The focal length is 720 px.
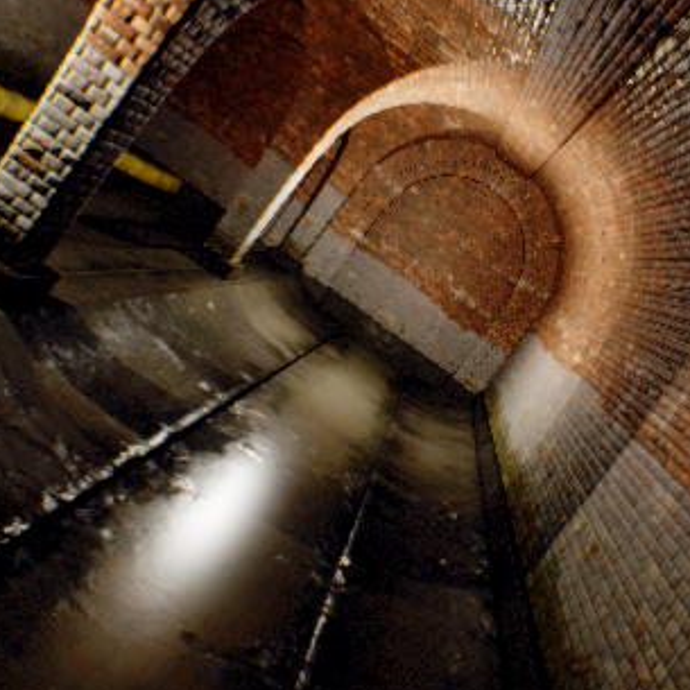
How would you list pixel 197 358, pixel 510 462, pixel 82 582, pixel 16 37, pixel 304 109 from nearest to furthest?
pixel 82 582
pixel 197 358
pixel 510 462
pixel 304 109
pixel 16 37

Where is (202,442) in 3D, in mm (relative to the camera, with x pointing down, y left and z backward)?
(852, 1181, -6742)

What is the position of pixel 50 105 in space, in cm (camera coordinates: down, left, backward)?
(-162, 192, -540)

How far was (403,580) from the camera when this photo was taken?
614cm

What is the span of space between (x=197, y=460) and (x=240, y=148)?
1070 centimetres

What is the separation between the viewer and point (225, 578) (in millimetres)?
5072

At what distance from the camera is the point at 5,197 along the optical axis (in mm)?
5535

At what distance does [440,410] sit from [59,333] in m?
8.25

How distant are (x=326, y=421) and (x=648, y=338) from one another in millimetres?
4213

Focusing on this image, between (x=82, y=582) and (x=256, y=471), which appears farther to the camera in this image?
(x=256, y=471)

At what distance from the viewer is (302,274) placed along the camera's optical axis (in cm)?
1506

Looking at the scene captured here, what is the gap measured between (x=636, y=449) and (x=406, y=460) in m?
4.14

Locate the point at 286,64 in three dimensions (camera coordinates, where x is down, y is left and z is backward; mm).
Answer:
(-5778, 1091, -15439)

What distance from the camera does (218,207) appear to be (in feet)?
52.2

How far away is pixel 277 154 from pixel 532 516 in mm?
5996

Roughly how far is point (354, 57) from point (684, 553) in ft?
24.9

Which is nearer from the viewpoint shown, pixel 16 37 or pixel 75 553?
pixel 75 553

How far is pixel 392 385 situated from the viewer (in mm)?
13734

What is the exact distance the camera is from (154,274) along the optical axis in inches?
340

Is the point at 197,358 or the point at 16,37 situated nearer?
the point at 197,358

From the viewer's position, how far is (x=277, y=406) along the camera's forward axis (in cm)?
878

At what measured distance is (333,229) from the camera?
1495cm

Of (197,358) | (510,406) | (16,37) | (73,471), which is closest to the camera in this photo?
(73,471)
